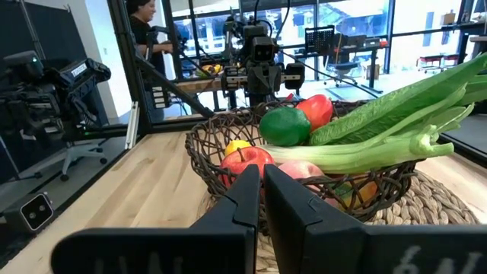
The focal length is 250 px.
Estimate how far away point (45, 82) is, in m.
0.686
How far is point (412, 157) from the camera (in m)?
0.209
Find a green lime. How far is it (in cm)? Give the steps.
Position in the image: (284, 128)
Edges: (259, 126), (310, 126)
Size in pixels = 310 - 259 = 51 px
Actual size: about 8.4 cm
Depth = focal length * actual size / size in pixels = 250 * 8.4 / 51 = 41.2 cm
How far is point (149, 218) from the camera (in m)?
0.383
